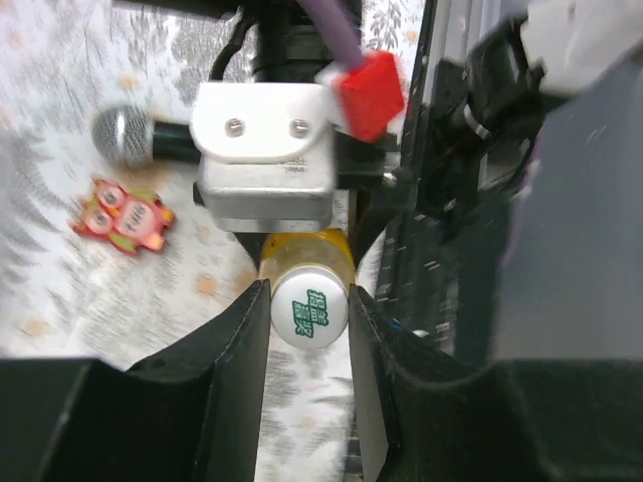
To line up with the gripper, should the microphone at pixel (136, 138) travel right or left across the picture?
right
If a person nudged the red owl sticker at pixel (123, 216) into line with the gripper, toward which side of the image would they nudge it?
right
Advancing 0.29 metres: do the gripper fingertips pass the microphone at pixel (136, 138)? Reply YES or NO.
YES
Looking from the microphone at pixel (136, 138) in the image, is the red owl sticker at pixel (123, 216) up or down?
down
